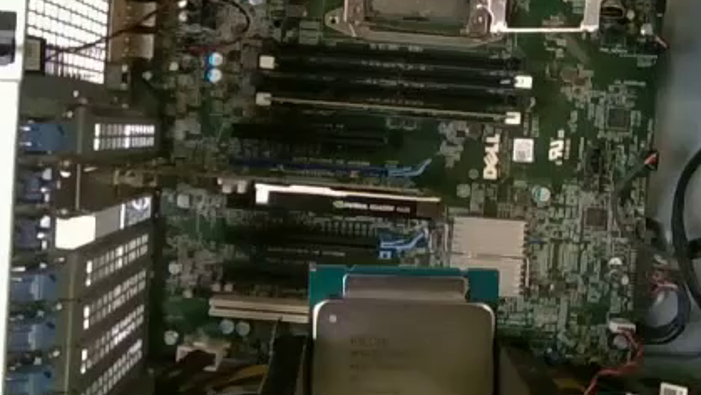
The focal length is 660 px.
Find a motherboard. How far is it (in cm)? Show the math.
Location: (407, 46)
Edge pixels: (148, 82), (653, 90)
Apparent size = sqrt((653 - 148)^2 + (90 - 82)^2) = 505 px
True size ≈ 29.4 cm
Distance from the camera = focal length * true size / apparent size = 660 * 29.4 / 505 = 38.4 cm
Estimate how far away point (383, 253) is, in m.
0.37
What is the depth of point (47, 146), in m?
0.27
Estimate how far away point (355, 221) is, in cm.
38.8
